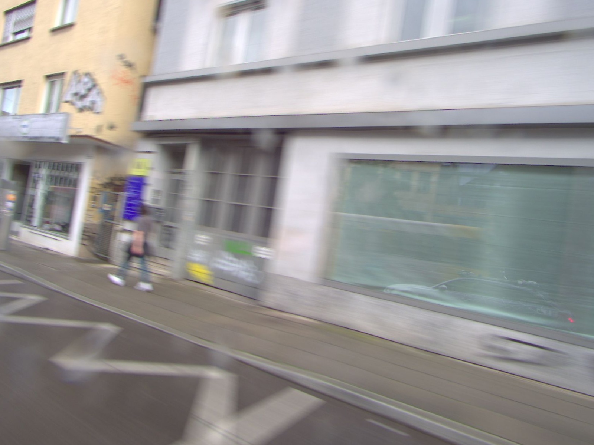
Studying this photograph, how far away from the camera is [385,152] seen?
582 centimetres

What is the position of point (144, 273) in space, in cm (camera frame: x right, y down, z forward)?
(-292, 94, 705)

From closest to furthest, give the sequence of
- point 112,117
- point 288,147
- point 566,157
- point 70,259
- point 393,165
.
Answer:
point 566,157
point 393,165
point 288,147
point 70,259
point 112,117

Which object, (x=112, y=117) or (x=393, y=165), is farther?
(x=112, y=117)

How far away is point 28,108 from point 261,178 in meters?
10.6

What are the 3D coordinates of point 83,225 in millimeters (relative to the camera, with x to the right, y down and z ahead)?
(-6015, 82, 10408)

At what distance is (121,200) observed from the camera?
32.0 ft

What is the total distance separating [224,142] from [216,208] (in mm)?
1609

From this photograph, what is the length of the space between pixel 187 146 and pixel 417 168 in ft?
18.0

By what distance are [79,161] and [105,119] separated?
1427 mm

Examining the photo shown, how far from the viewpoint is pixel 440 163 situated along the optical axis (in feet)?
17.7

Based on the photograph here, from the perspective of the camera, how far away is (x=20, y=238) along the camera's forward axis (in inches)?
478

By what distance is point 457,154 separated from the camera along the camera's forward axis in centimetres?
527

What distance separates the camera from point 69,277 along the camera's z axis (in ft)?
24.5

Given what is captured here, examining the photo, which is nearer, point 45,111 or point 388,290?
point 388,290

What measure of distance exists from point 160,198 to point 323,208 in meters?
4.93

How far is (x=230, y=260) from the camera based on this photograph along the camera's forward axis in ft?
25.1

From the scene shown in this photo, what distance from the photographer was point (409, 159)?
5608 millimetres

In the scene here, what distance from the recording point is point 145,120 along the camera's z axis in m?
9.37

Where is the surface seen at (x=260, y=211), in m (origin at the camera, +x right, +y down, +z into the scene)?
(-0.74, -0.20, 7.44)

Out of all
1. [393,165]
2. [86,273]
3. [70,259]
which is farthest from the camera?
[70,259]

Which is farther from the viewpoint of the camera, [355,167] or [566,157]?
[355,167]

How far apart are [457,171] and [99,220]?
9.78 metres
